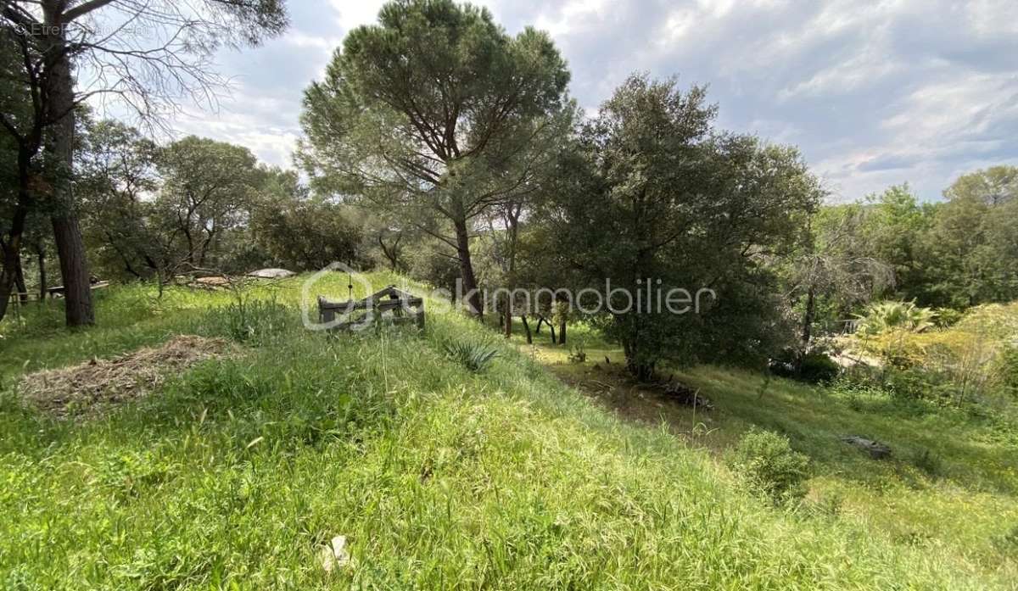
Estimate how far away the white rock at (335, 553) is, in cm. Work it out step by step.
Edge pixels: (335, 536), (335, 569)
Real span ~ 14.7 cm
Span in the image = 569 - 536 = 33 px
Focal length ~ 360 px
Distance = focal length * real span / span in the image = 360 * 14.7 / 33 = 160.4 cm
